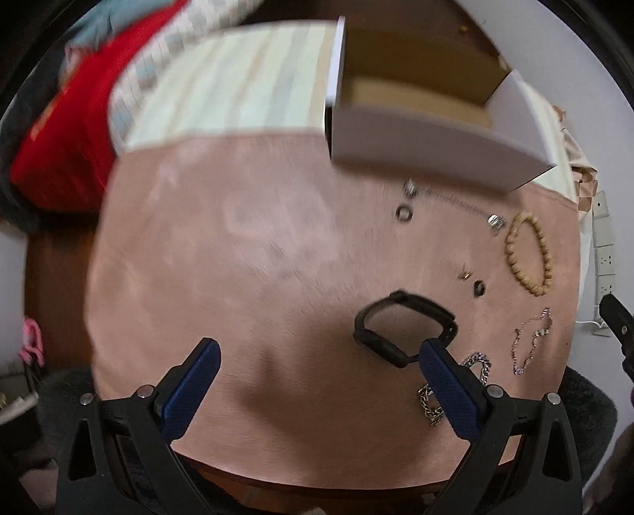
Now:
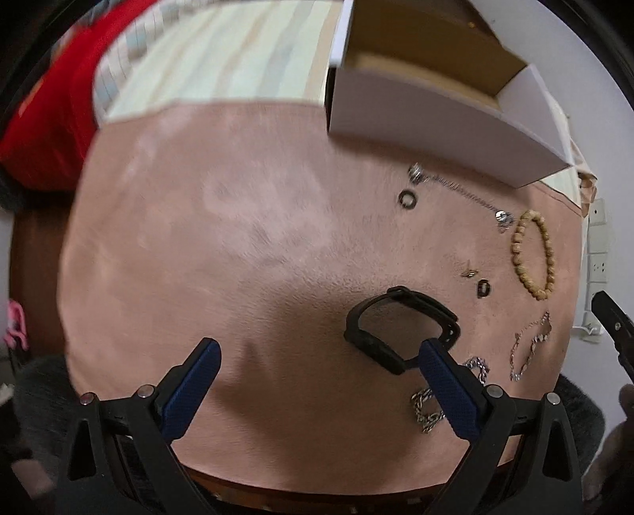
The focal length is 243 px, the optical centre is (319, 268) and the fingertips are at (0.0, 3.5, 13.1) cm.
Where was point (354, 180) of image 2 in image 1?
[356, 199]
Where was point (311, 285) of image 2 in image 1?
[322, 293]
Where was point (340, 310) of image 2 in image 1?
[349, 313]
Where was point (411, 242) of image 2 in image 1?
[410, 251]
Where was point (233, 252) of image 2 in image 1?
[253, 267]
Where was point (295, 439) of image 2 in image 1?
[311, 435]
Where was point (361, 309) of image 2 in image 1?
[366, 311]
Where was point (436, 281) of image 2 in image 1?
[434, 284]
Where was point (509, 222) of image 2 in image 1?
[502, 225]
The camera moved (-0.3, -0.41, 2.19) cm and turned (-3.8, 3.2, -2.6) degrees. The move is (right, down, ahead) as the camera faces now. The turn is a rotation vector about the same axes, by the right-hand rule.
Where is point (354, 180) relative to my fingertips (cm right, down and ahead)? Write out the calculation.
Same point in image 1: (356, 199)
Lens distortion: small
Without the rotation = (356, 199) rotated by (3.8, -3.2, 2.6) degrees = (346, 183)
Disparity in x = 346 - 354 = -8 px, too small to triangulate
Estimated depth ≈ 15.0 cm
Right of the camera ≈ 2.3 cm
Down from the camera ≈ -5.7 cm
From the fingertips = (right, down, depth) - fingertips = (2.3, -5.7, 15.0) - (0.0, 3.5, 13.1) = (2.3, -9.2, 1.9) cm
Would the fingertips close on that exact spot? no
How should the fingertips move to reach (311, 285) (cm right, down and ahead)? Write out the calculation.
Same point in image 1: (322, 293)
Lens distortion: small
Without the rotation = (322, 293) rotated by (3.8, -3.2, 2.6) degrees = (308, 277)
Disparity in y = 277 - 285 = -8 px, too small to triangulate
Estimated depth ≈ 14.7 cm
Right of the camera = (x - centre x) * depth / focal length = (311 - 319) * 14.7 / 243 = -0.5 cm
Down from the camera = (y - centre y) * depth / focal length = (285 - 268) * 14.7 / 243 = 1.0 cm
From the fingertips = (right, down, depth) - fingertips = (-0.5, 1.0, 14.7) - (0.0, 3.5, 13.1) = (-0.5, -2.5, 1.6) cm
Would the fingertips close on that exact spot? no
